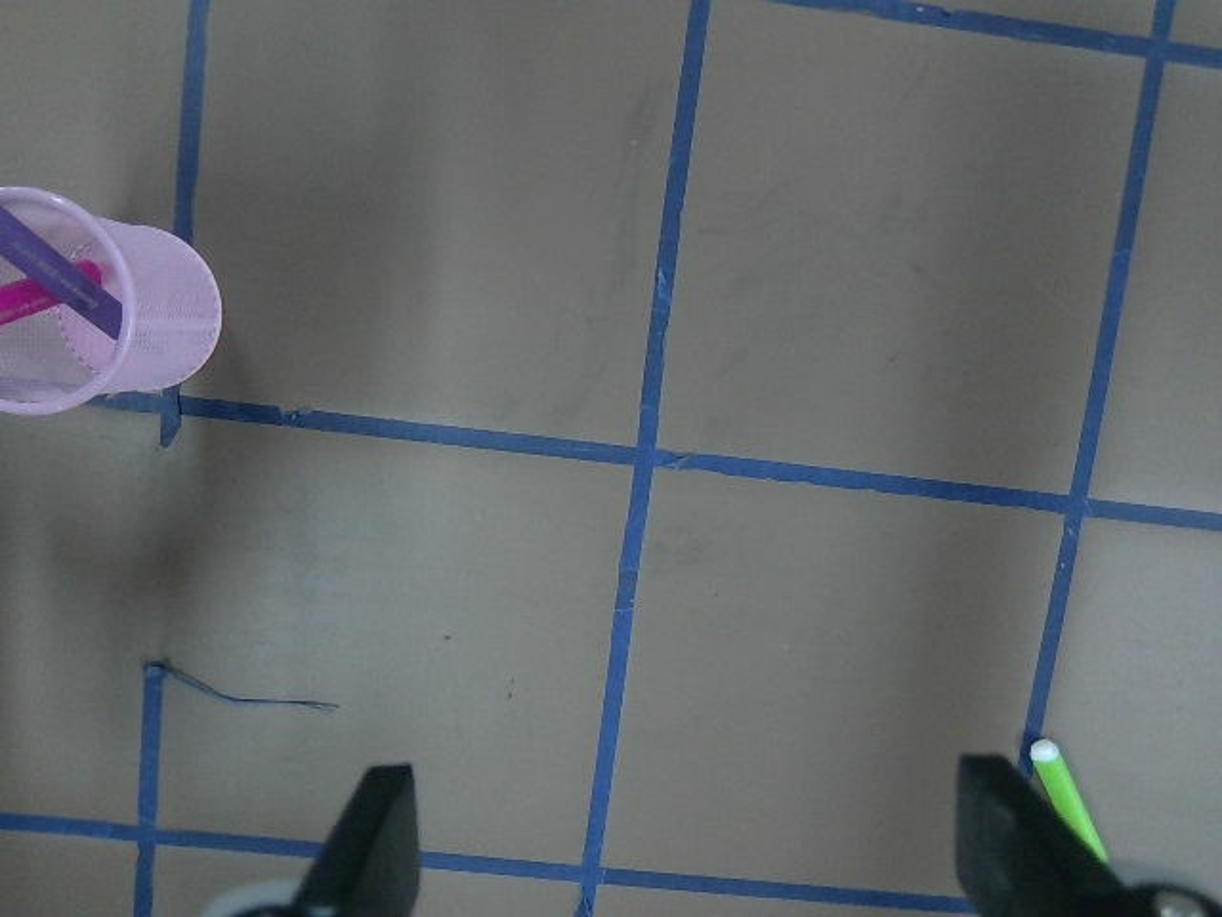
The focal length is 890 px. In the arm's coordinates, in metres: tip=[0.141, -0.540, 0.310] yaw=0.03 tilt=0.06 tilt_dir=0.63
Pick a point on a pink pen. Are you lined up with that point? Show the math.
Pink pen: pixel (23, 297)
Spot straight below the gripper: (614, 528)
Offset right in the image ≈ -0.246 m
Offset up in the image ≈ 0.116 m
Image right, in the arm's axes = (cos(yaw), sin(yaw)) = (cos(0.03), sin(0.03)) = (1.000, 0.030)
Image up, in the arm's axes = (-sin(yaw), cos(yaw)) = (-0.030, 1.000)
Move = offset right · image right + offset up · image up = -0.246 · (1.000, 0.030) + 0.116 · (-0.030, 1.000) = (-0.249, 0.109) m
Target = tip + move = (0.141, -0.540) + (-0.249, 0.109) = (-0.108, -0.431) m
Distance to move = √((-0.249)² + 0.109²) = 0.272 m
Lined up (within 0.02 m)? 0.272 ≥ 0.02, so no
